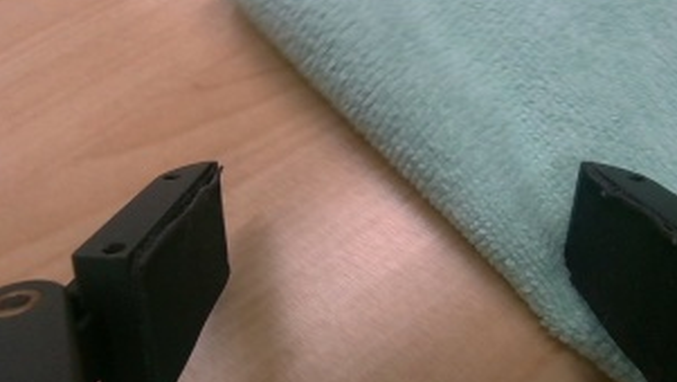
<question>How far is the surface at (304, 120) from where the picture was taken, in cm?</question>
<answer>Roughly 12.3 centimeters</answer>
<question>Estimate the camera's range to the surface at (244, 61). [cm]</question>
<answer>Roughly 13.2 centimeters</answer>
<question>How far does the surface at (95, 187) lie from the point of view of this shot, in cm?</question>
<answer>Roughly 12.2 centimeters</answer>
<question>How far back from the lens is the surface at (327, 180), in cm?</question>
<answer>Roughly 11.6 centimeters</answer>
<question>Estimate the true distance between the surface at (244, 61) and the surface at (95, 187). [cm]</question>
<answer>Roughly 4.9 centimeters</answer>
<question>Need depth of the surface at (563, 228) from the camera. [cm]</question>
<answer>Roughly 9.1 centimeters</answer>
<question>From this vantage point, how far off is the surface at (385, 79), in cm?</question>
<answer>Roughly 10.1 centimeters</answer>
